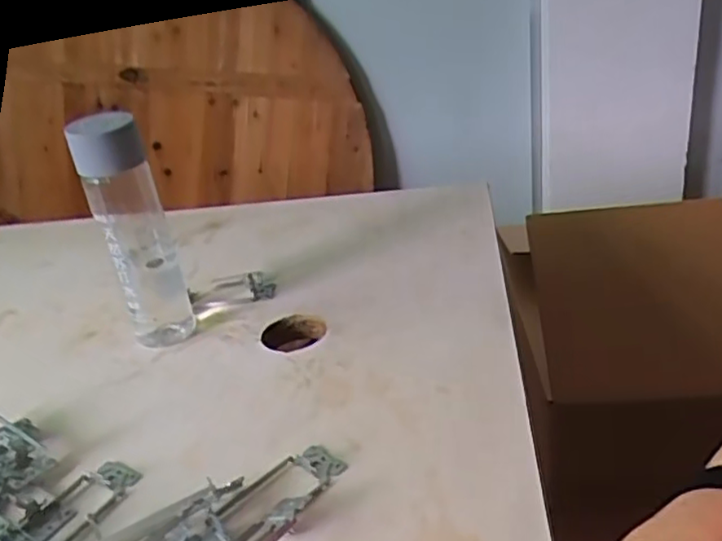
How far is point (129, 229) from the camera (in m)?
0.548
